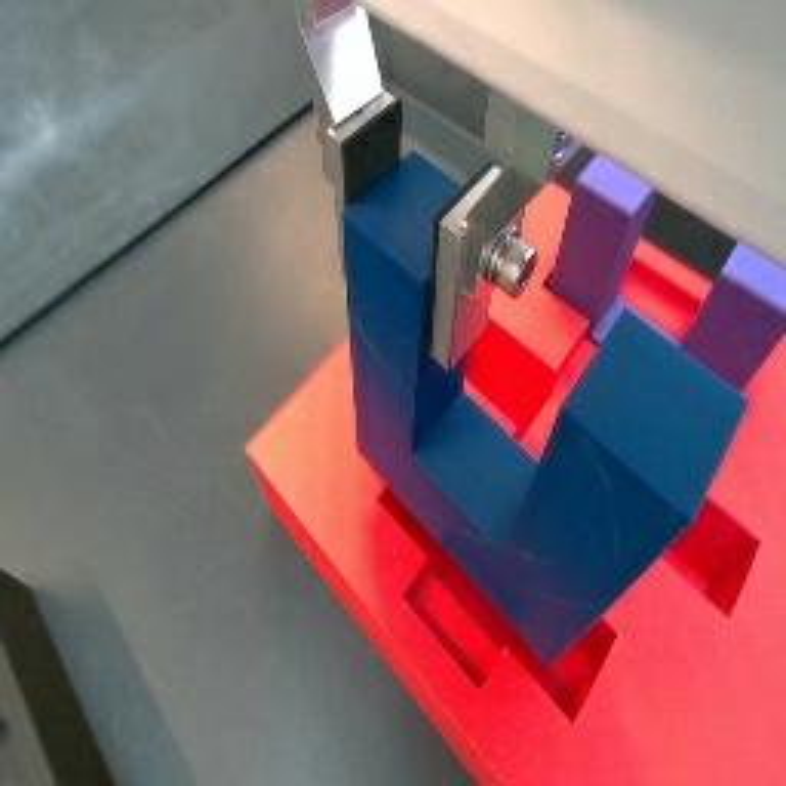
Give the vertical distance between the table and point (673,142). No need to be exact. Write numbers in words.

twenty-two centimetres

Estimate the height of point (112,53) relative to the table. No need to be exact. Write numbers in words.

seven centimetres

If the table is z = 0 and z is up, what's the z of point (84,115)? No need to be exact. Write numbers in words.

six centimetres

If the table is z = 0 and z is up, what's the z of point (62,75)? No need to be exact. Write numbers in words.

seven centimetres

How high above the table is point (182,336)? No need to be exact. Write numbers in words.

zero centimetres

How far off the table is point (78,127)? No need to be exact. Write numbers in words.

five centimetres

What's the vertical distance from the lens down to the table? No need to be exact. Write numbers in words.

twenty-six centimetres

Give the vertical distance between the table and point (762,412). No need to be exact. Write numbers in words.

five centimetres

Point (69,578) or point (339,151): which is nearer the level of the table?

point (69,578)

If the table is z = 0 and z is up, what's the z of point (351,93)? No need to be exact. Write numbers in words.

eighteen centimetres

